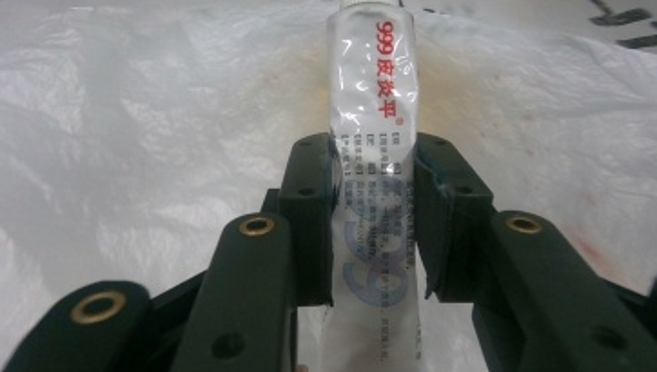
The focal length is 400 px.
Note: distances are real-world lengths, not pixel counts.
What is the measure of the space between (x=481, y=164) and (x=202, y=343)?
0.17 meters

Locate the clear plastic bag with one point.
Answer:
(146, 109)

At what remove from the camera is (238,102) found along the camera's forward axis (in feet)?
0.72

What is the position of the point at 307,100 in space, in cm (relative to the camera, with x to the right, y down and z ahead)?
(-1.1, -4.7, 22.0)

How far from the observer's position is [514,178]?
0.19 m

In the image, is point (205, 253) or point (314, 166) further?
point (205, 253)

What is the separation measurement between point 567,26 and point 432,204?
277 mm

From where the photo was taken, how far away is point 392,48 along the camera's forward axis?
0.09 m

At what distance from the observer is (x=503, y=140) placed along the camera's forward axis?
0.21 m

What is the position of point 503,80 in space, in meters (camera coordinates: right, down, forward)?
(0.108, -0.065, 0.238)

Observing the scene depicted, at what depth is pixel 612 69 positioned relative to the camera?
0.816 feet

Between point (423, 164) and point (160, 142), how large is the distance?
0.488 feet

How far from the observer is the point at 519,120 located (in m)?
0.22

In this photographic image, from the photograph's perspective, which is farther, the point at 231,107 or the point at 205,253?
the point at 231,107

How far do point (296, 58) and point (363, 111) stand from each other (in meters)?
0.17

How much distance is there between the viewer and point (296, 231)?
8.1 cm

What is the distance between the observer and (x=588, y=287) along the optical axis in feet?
0.19

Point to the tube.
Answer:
(376,93)
